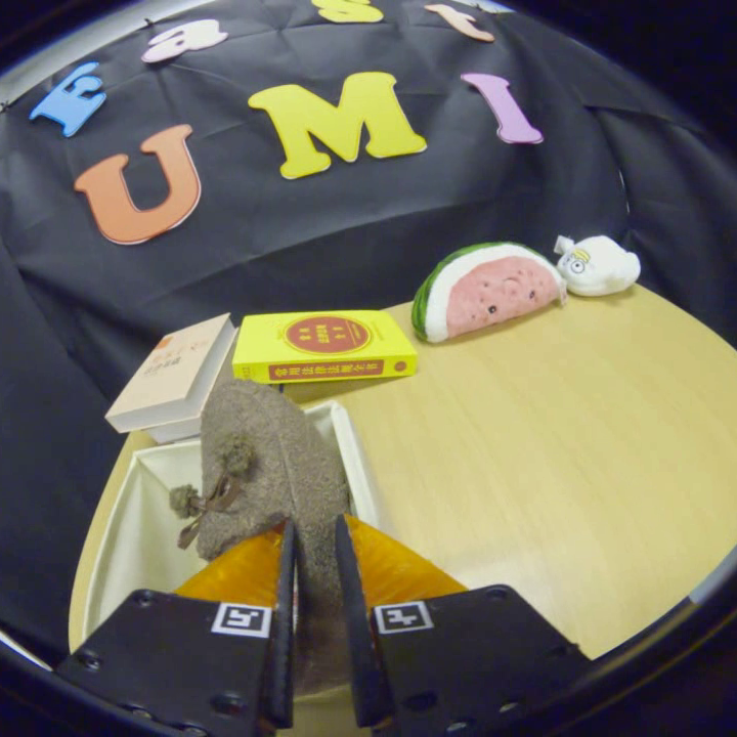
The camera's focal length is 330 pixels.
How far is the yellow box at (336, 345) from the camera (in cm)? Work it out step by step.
Physical size: about 26.2 cm
Edge pixels: (235, 350), (411, 342)
Size in the image = sqrt((411 - 235)^2 + (350 - 342)^2) = 176 px
Distance from the camera = focal length * physical size / size in the image = 330 * 26.2 / 176 = 49.1 cm
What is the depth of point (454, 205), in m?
0.656
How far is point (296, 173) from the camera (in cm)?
60.2
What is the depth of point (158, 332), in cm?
77.6
